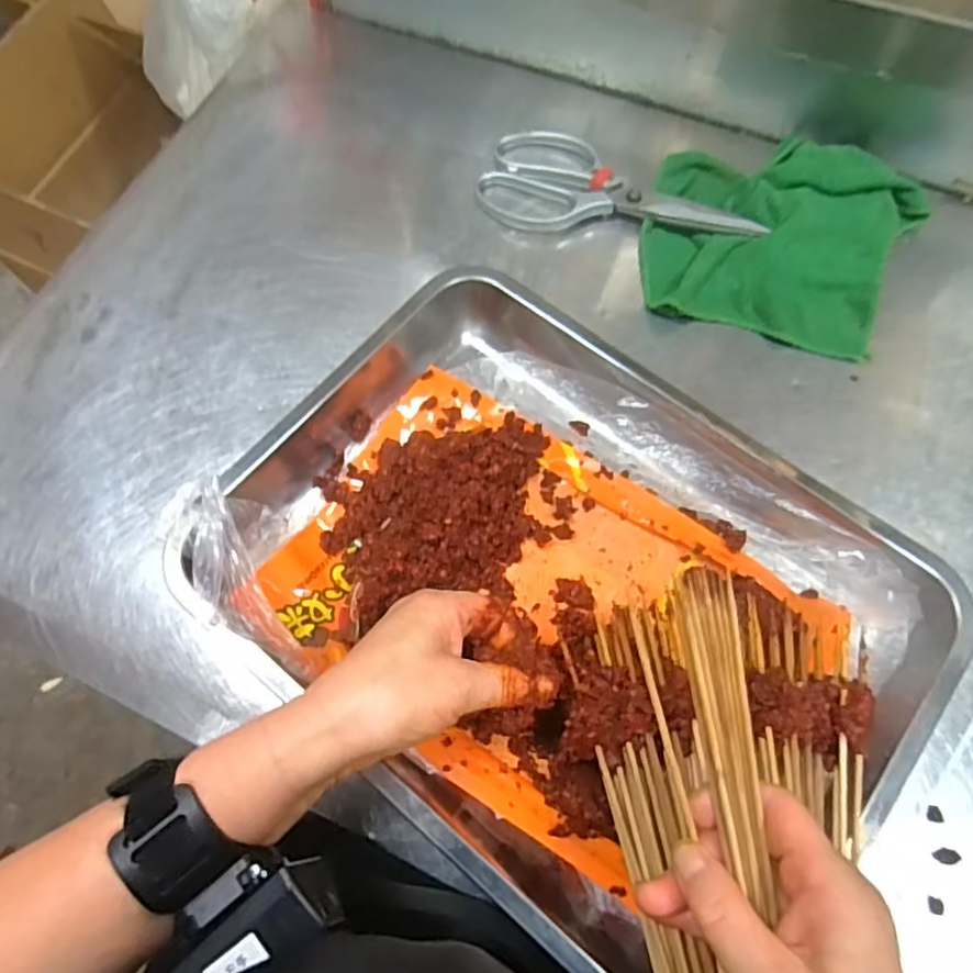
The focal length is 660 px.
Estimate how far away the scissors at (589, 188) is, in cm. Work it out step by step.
Opposite edges: (491, 217), (754, 221)
Actual span parallel to the image plane ≈ 20.8 cm
Span in the image = √((754 - 491)² + (221 - 217)²) = 263 px
Distance = focal length · actual span / span in the image = 660 · 20.8 / 263 = 52.2 cm
